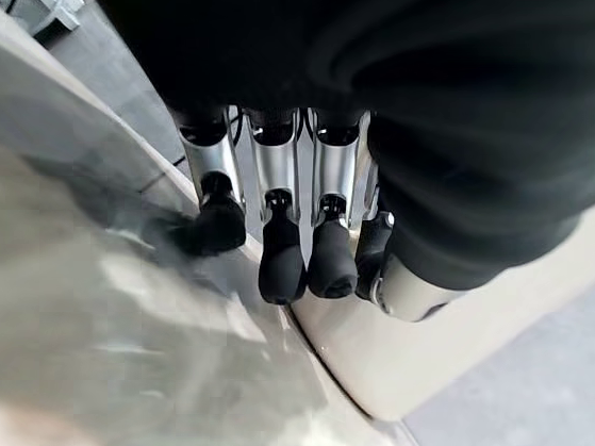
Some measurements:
What's the range from the camera to pixel (213, 209)?
0.12 m
i need the depth for pixel (127, 234)
0.09 m
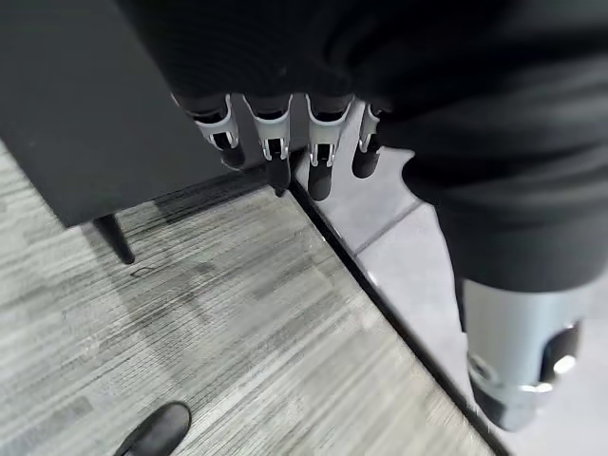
What's the range from the camera to pixel (576, 299)?
0.06 m
i need the depth for pixel (304, 338)
0.60 m
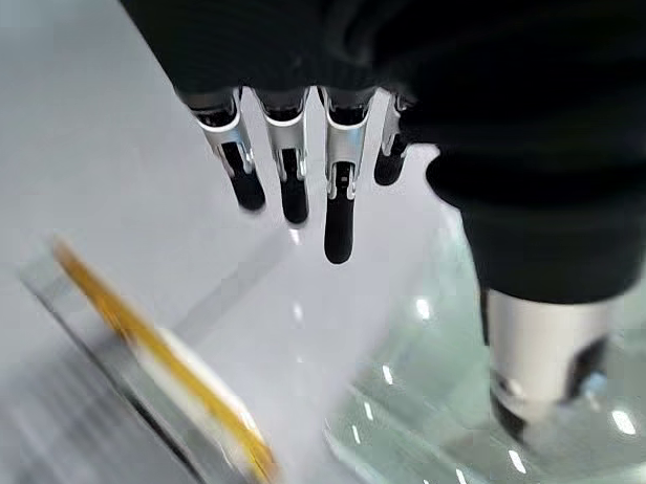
What's the range from the camera to pixel (524, 17)?
0.04 m
i need the depth for pixel (293, 183)
0.17 m
